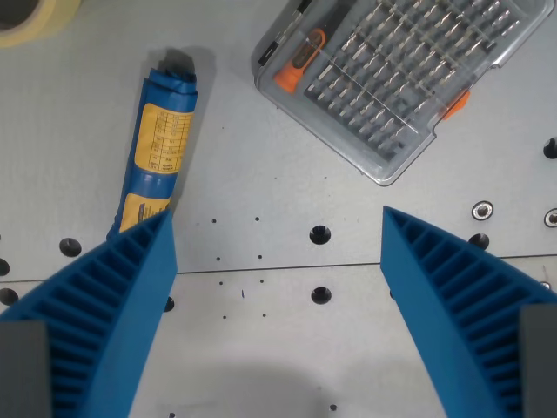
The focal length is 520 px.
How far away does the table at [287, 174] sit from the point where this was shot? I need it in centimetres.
approx. 42 centimeters
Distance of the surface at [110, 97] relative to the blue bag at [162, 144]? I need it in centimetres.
approx. 6 centimeters
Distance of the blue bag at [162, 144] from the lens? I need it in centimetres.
approx. 38 centimeters
